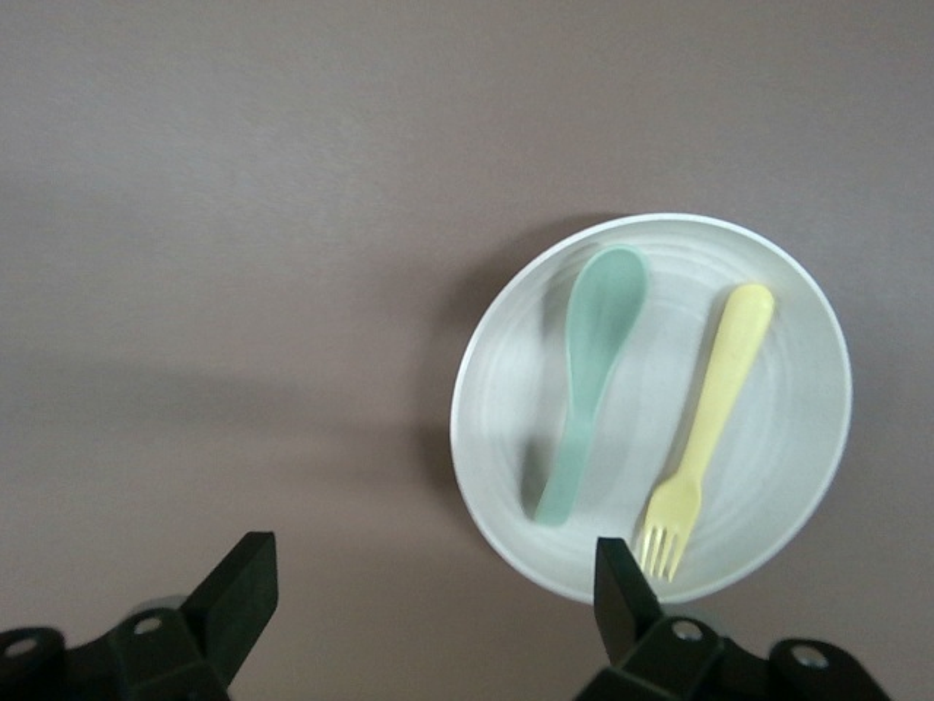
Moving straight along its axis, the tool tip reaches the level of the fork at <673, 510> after 13.7 cm.
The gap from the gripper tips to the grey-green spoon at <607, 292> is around 15.7 cm.
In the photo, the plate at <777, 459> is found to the right of the gripper.
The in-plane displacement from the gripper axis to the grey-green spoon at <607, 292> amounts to 7.4 cm to the right and 8.3 cm up.
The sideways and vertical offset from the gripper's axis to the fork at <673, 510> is 11.9 cm to the right and 3.2 cm down.
